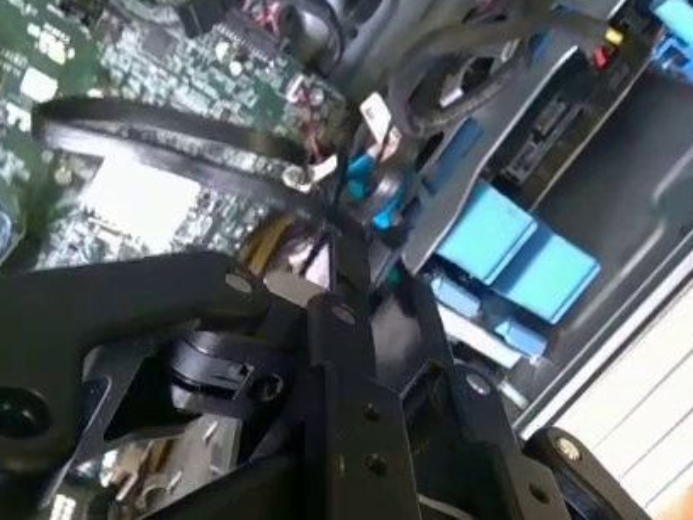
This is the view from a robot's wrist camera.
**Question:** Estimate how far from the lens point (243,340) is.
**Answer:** Depth: 0.106 metres.

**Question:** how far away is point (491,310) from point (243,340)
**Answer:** About 0.144 metres, straight-line.

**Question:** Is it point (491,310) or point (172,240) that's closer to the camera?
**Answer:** The closer one is point (491,310).

